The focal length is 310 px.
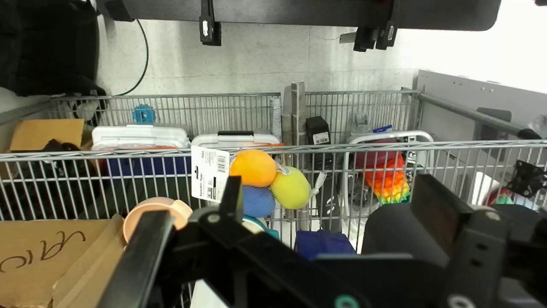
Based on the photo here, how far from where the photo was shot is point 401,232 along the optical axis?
0.557 meters

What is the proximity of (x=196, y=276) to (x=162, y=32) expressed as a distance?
1.205 m

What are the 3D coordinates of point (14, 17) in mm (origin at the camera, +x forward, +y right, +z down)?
(762, -627, -331)

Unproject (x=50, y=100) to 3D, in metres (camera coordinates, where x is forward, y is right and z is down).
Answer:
(1.082, -0.765, -0.184)

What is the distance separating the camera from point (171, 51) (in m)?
1.170

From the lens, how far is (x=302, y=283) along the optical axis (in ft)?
0.245

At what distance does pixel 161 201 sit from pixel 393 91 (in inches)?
39.21

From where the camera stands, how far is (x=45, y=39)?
0.844 meters

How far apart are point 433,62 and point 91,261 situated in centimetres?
128.4

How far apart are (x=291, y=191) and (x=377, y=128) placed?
0.843 m

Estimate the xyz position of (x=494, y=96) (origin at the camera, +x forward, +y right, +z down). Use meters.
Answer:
(0.833, 0.590, -0.153)

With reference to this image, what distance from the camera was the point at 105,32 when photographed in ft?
3.739

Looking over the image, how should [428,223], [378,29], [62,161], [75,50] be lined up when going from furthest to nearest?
[75,50] > [62,161] > [378,29] > [428,223]

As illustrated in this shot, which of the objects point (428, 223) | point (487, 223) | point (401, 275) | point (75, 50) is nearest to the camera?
point (401, 275)

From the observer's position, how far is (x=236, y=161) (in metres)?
0.536

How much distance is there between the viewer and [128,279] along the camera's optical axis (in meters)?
0.084

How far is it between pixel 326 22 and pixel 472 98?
2.205ft

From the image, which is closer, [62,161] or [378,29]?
[378,29]

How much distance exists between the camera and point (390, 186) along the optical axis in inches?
41.23

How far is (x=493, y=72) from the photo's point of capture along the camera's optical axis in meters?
0.952

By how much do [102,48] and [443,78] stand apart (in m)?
1.215

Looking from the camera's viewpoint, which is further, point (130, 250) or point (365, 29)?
point (365, 29)

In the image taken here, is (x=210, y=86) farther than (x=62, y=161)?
Yes
